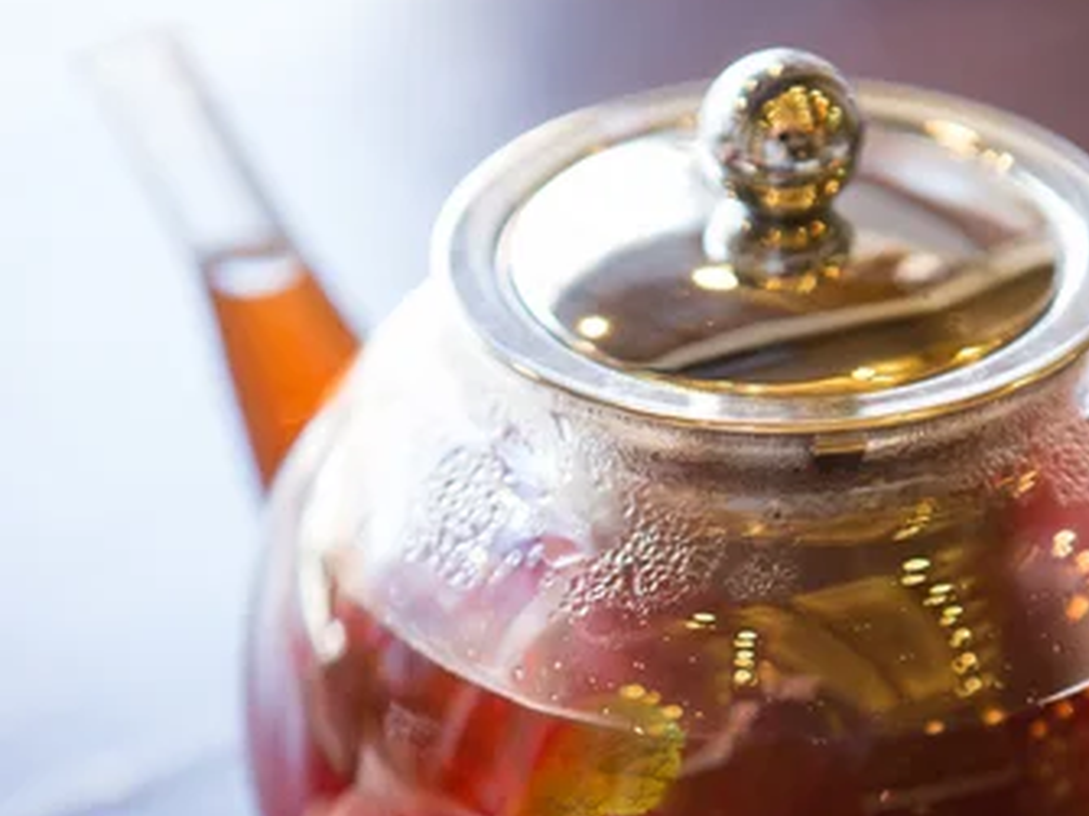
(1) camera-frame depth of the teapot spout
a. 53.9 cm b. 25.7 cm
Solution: a
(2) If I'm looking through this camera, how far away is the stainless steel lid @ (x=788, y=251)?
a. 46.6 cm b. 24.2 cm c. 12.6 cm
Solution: a
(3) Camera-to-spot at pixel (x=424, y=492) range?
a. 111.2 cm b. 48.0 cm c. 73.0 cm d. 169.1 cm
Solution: b
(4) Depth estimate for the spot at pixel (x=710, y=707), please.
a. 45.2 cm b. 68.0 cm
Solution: a
